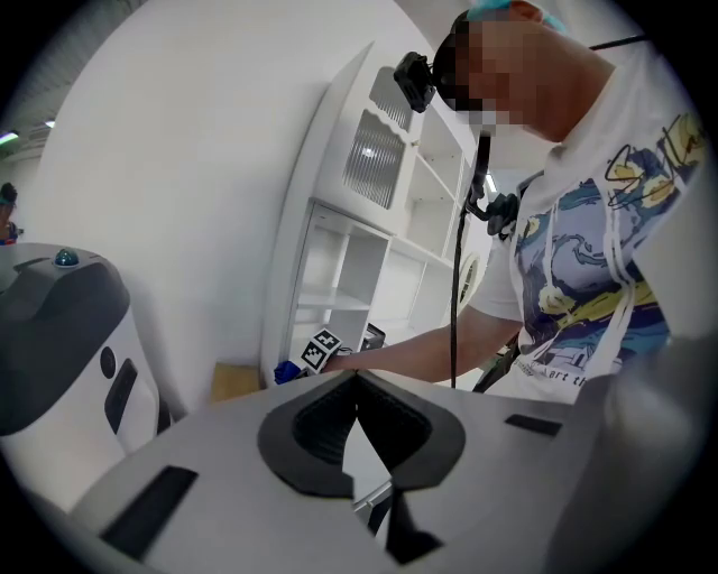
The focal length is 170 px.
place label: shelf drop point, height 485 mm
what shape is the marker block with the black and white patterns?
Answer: roughly a cube
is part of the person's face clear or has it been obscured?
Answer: it's been obscured with blocky pixelation.
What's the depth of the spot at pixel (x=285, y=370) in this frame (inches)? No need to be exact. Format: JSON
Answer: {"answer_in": 16}
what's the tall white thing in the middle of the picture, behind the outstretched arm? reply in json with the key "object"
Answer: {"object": "cabinet with shelves"}
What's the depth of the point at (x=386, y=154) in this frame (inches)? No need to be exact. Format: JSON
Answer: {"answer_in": 17}
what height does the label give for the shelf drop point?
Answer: the label gives a height of 485 mm.
